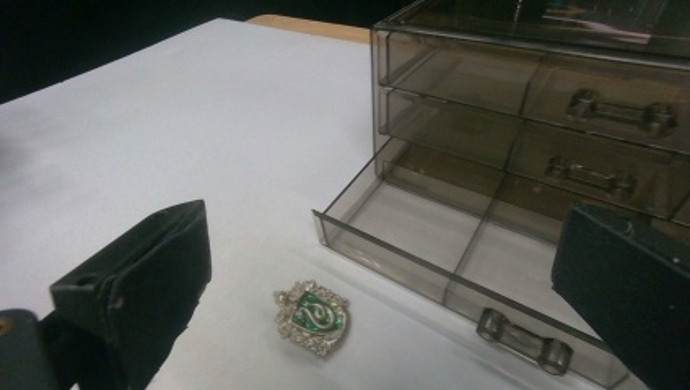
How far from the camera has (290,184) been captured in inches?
10.07

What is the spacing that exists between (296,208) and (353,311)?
84 mm

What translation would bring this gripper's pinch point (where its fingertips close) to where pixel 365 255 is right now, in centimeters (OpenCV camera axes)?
(0.2, 2.6, 7.8)

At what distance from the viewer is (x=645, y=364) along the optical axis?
2.62 inches

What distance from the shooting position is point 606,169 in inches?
6.19

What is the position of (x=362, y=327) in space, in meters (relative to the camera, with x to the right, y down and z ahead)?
(0.009, 0.065, 0.173)

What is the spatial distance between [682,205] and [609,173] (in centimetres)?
2.9

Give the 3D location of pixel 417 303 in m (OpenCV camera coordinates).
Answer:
(0.037, 0.055, 0.180)

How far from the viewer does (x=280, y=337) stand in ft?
0.567

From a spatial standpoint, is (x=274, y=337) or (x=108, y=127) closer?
(x=274, y=337)

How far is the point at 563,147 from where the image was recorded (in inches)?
6.40

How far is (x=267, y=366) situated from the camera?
16.3cm

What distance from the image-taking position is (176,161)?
0.288m

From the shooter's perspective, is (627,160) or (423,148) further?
(423,148)

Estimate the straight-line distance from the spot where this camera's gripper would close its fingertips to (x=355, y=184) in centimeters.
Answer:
10.5

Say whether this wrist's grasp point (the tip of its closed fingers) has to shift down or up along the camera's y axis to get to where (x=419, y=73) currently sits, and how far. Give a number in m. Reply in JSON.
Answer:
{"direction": "up", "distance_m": 0.070}

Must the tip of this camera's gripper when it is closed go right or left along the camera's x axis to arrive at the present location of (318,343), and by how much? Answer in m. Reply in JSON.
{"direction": "left", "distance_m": 0.021}

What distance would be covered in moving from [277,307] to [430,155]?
12.4 centimetres

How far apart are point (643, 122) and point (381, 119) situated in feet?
0.409

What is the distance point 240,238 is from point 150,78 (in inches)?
12.07

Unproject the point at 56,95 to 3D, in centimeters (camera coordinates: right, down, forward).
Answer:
(-33.5, -11.6, 40.8)

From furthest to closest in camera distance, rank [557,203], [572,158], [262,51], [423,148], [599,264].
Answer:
1. [262,51]
2. [423,148]
3. [557,203]
4. [572,158]
5. [599,264]

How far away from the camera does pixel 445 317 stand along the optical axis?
0.173 meters

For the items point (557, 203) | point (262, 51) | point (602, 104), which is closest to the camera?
point (602, 104)

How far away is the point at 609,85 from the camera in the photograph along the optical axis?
138mm

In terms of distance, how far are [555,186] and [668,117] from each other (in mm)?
51

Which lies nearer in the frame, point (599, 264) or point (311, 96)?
point (599, 264)
